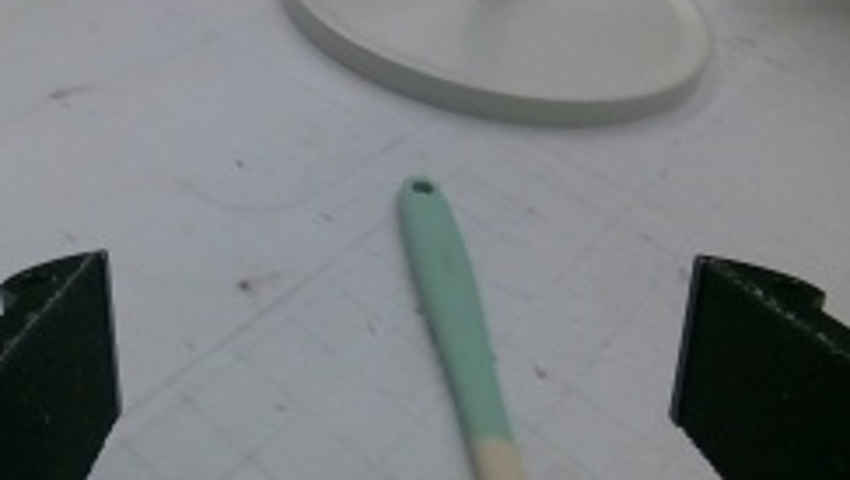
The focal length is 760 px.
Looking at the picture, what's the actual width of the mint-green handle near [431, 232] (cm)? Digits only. 1.8
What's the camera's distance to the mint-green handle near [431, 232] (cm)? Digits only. 24.5
